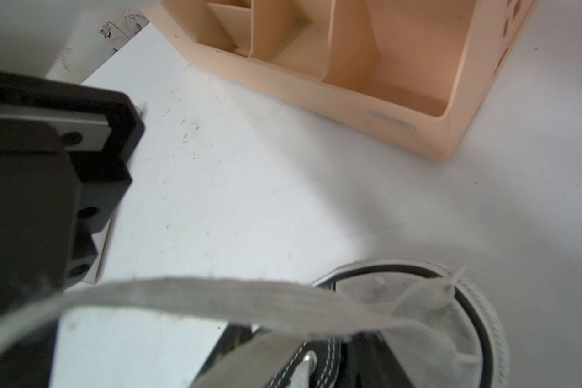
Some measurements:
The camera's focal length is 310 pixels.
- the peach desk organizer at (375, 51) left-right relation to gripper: right
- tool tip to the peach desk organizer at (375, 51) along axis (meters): 0.18
